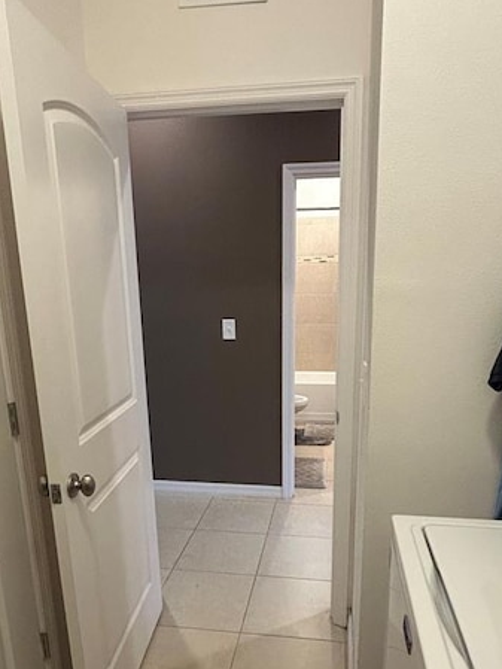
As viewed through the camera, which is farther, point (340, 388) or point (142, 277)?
point (142, 277)

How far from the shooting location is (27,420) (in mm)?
1437

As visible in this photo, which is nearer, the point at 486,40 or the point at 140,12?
the point at 486,40

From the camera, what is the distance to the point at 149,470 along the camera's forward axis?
1.97 metres

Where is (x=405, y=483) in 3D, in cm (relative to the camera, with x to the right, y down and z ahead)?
(40, 39, 123)

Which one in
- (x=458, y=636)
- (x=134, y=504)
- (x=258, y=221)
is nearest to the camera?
(x=458, y=636)

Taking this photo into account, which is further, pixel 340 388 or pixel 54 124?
pixel 340 388

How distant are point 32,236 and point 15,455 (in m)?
0.62

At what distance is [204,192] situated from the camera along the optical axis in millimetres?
3066

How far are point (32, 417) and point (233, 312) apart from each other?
1.77m

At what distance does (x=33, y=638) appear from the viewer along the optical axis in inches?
55.0

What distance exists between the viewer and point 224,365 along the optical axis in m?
3.16

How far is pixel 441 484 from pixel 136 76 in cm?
165

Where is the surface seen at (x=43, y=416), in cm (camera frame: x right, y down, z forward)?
(-50, 21, 119)

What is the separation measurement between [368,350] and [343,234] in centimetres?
60

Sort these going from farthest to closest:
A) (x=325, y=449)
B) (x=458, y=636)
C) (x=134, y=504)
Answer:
1. (x=325, y=449)
2. (x=134, y=504)
3. (x=458, y=636)

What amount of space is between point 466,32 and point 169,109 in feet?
3.41

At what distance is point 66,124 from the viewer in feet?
4.57

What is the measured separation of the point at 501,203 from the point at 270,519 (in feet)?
7.53

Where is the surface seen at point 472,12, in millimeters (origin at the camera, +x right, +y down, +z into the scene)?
(456, -638, 1148)

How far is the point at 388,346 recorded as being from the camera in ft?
3.99

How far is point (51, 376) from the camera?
121cm

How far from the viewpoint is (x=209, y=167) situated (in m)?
3.05
